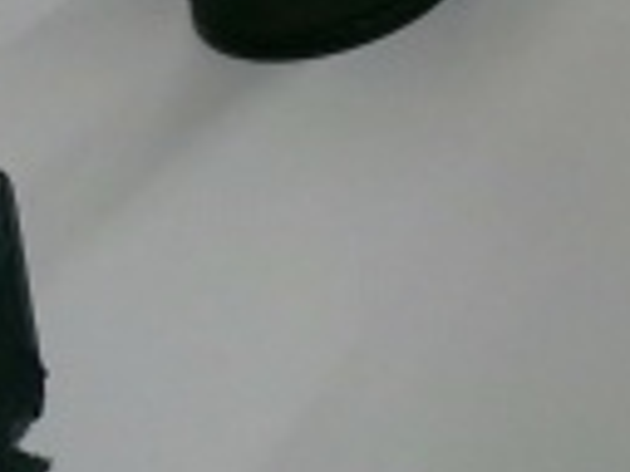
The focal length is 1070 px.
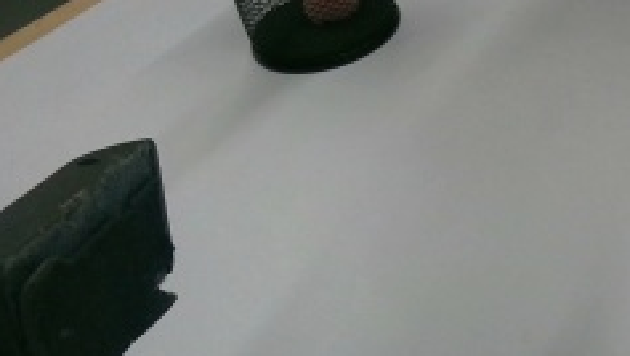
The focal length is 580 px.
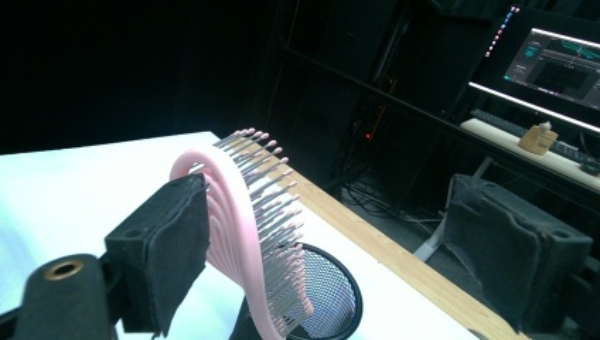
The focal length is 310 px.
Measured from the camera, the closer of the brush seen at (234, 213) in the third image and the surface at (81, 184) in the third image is the brush seen at (234, 213) in the third image.
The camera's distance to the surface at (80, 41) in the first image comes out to 13.4 inches.
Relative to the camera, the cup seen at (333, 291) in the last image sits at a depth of 10.1 inches.
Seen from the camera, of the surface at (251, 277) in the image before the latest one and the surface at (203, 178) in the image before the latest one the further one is the surface at (203, 178) in the image before the latest one.
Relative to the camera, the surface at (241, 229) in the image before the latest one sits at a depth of 8.8 inches.
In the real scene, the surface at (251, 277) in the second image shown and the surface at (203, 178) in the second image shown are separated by 2.6 inches, point to point.
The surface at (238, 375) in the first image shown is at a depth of 8.3 inches.
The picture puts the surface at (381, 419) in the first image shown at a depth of 7.5 inches.
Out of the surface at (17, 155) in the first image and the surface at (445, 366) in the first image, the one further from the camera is the surface at (17, 155) in the first image.
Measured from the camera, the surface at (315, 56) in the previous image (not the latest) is 11.5 inches away.
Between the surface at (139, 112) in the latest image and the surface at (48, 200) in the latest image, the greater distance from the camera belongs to the surface at (139, 112) in the latest image.
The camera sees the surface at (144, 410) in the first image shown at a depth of 8.3 inches.
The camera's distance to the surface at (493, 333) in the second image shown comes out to 6.2 inches.
